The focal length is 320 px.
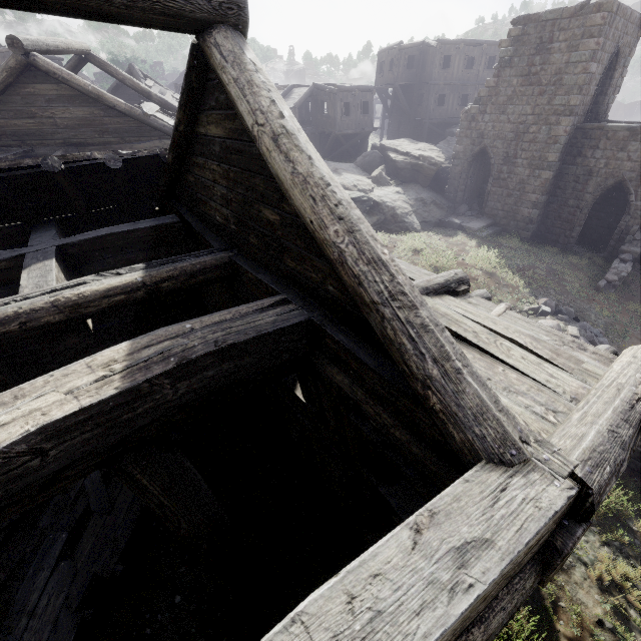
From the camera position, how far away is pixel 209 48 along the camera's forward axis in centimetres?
342

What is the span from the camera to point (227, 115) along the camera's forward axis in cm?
376

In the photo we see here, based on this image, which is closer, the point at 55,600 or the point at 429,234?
the point at 55,600

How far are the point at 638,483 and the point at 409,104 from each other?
34415 mm

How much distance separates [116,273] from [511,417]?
4.77m

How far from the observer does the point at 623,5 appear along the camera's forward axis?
46.6ft

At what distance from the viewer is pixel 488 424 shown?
194 centimetres

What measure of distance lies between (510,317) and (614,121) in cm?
2246

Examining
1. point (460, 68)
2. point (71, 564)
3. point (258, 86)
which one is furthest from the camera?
point (460, 68)

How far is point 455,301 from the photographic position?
13.1ft

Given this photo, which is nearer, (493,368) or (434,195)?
(493,368)

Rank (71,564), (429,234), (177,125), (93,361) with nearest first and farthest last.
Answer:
1. (93,361)
2. (177,125)
3. (71,564)
4. (429,234)

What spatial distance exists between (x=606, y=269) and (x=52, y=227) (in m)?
22.4

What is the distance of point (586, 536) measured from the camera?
23.2ft

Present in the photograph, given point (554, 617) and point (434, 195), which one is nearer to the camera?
point (554, 617)

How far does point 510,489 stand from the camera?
5.73ft

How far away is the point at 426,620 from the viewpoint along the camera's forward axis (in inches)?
50.7

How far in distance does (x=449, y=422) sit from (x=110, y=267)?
6044 millimetres

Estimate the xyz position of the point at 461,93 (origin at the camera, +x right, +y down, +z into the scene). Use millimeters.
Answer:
(12795, -20626, 29141)

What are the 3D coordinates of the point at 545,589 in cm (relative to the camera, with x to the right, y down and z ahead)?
(435, 520, 620)

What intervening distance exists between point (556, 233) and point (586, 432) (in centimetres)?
2168

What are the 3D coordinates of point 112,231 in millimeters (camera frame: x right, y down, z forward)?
(-3584, -1529, 5527)

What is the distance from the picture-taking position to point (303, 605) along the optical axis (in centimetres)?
134
